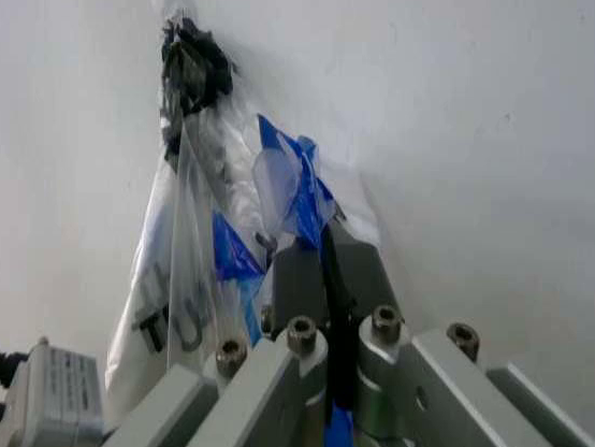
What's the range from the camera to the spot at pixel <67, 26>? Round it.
About 37 cm from the camera.
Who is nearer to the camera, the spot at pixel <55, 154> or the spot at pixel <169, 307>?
The spot at pixel <169, 307> sits closer.
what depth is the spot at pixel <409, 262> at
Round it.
Around 30 cm.
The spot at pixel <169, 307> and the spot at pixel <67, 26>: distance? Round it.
Close to 26 cm.
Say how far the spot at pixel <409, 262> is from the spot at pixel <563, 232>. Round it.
Close to 11 cm.
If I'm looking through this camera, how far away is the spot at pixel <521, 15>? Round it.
It's about 24 cm away.
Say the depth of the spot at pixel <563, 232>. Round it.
Maybe 26 cm.
